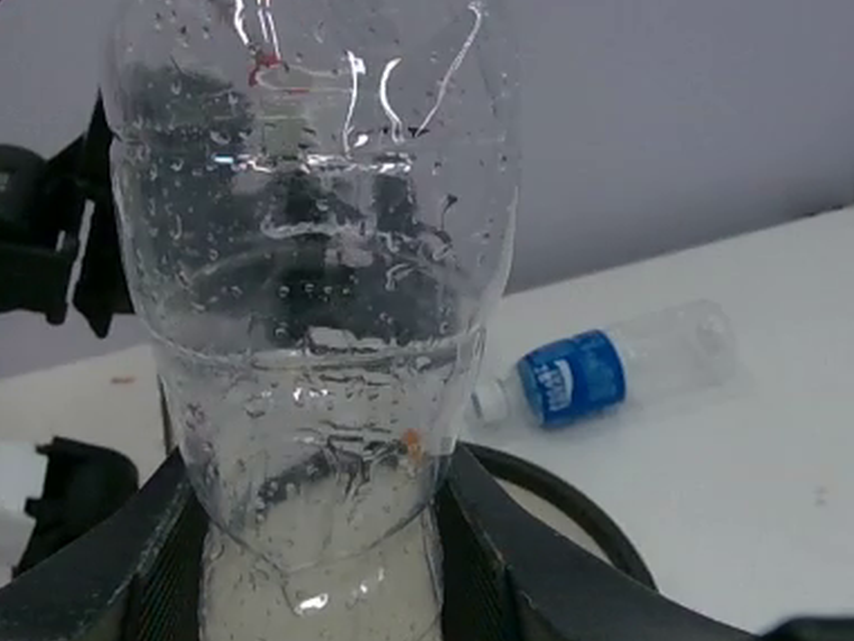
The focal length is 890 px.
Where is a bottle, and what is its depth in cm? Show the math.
Position in the image: (673, 352)
Endpoints: (591, 333), (610, 407)
Size in the image = sqrt((610 - 591)**2 + (407 - 333)**2) = 76 px
Real size ~ 5.9 cm
Distance from the camera = focal length * real size / size in the image = 890 * 5.9 / 76 = 69.1 cm
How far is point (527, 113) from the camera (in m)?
0.780
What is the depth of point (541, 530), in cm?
9.7
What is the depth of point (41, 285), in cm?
40.7
